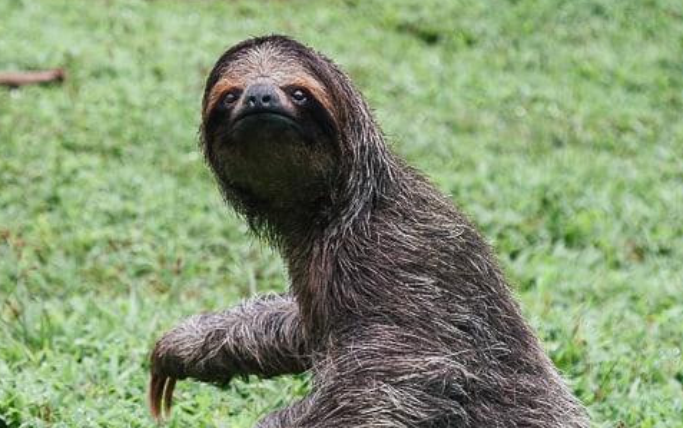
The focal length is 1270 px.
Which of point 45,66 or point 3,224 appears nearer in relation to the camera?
point 3,224

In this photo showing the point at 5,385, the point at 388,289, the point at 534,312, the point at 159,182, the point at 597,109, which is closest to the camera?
the point at 388,289

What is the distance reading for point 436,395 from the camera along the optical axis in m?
3.45

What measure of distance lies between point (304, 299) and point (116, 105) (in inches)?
171

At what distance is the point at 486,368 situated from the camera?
11.8 ft

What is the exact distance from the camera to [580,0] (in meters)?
9.79

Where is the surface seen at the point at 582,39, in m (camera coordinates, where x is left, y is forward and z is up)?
(-1.78, 9.37, 1.29)

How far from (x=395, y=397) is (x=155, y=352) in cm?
107

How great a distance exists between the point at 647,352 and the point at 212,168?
241 cm

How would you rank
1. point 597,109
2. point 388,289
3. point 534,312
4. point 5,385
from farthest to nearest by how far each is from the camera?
point 597,109 > point 534,312 > point 5,385 > point 388,289

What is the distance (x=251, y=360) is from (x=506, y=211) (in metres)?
3.10

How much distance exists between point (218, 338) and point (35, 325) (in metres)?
1.47

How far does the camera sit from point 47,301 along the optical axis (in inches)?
224

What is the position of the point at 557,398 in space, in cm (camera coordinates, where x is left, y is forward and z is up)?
(-64, 375, -55)

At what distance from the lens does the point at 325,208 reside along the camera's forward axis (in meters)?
3.57

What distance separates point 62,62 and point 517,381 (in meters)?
5.23

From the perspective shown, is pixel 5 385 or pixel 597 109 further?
pixel 597 109

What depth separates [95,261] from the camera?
6.16 m

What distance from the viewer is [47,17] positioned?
8.95m

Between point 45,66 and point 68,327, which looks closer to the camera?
point 68,327

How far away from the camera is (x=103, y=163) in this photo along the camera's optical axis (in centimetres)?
712

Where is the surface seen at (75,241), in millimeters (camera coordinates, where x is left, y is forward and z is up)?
(1315, 6264, -134)

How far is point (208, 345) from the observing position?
158 inches
